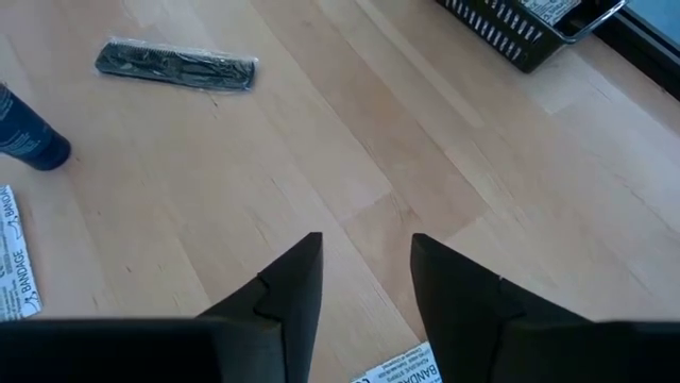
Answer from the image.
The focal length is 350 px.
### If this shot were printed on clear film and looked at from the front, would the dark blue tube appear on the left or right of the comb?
left

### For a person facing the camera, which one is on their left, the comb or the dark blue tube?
the comb

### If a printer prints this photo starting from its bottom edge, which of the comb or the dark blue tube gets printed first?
the dark blue tube

